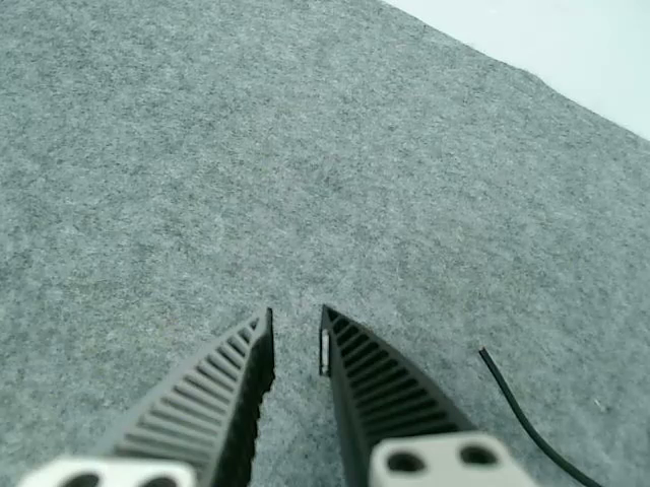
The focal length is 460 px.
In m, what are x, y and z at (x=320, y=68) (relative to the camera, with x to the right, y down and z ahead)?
(-0.002, -0.120, 0.313)

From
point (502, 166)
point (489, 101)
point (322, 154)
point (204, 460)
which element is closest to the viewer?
point (204, 460)

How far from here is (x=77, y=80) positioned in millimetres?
267

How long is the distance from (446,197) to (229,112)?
0.141 m

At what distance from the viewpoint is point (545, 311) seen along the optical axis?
24.7 cm

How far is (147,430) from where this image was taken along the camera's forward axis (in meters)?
0.080

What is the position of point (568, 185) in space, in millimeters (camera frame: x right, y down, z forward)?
(159, -38, 299)

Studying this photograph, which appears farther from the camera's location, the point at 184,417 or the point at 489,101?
the point at 489,101

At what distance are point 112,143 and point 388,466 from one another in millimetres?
235

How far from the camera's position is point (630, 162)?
0.322m

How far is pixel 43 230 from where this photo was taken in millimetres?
217

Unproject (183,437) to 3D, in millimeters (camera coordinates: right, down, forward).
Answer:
(-24, 33, 78)

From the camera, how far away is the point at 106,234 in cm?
22.2

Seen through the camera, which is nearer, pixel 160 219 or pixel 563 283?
pixel 160 219

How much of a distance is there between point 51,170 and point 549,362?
0.885 ft

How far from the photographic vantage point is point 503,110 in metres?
0.324

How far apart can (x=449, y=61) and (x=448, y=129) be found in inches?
2.70

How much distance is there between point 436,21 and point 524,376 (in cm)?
27.6

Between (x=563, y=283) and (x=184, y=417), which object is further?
(x=563, y=283)

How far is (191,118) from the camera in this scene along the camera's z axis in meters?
0.270

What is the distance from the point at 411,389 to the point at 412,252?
16.4 centimetres

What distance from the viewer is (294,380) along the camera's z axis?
8.00 inches

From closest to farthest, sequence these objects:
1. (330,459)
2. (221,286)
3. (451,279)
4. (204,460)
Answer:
(204,460) < (330,459) < (221,286) < (451,279)
